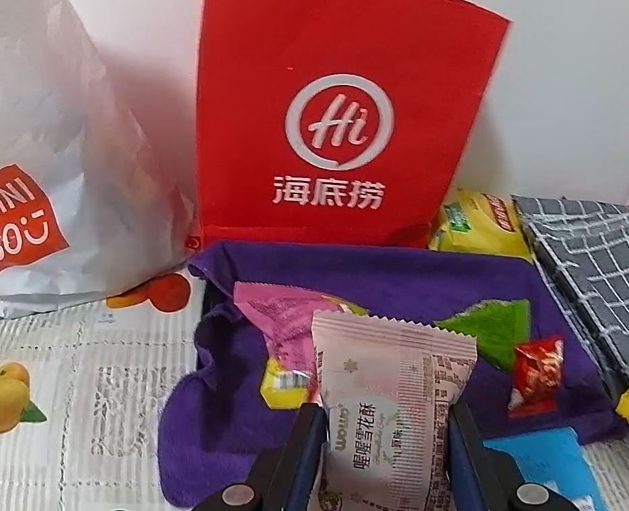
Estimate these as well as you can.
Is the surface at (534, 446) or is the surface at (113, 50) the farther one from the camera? surface at (113, 50)
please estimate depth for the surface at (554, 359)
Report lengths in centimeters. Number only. 29.5
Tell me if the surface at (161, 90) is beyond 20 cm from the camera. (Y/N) Y
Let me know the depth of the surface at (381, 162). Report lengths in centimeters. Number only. 34.7
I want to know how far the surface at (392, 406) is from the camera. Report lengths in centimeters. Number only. 10.5
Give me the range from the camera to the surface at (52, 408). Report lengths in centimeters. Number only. 26.2
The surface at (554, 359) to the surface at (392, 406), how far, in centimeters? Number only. 26.2
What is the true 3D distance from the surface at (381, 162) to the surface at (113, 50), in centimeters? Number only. 29.0
